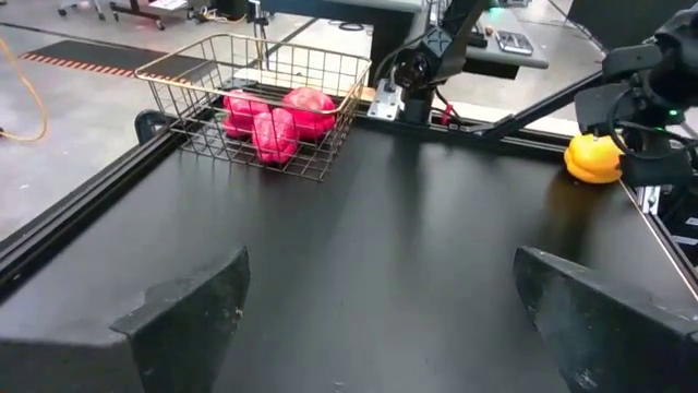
Can you tell how far point column 430, row 109 is from the camera? Measure in meters. Number only.
0.630
how about point column 196, row 25, is it farther than 2 m from the camera
yes
How far does the camera sit from point column 395, row 133? Measure in meters. Number only.
0.637
Depth estimate for point column 67, row 127, please. Measure in meters. Number only.
2.148
